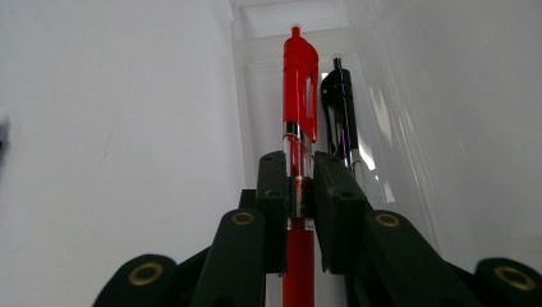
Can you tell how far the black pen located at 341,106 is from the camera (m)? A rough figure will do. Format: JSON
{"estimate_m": 0.14}
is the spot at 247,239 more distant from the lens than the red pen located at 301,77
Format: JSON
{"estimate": false}
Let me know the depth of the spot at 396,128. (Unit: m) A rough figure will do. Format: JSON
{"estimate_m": 0.14}
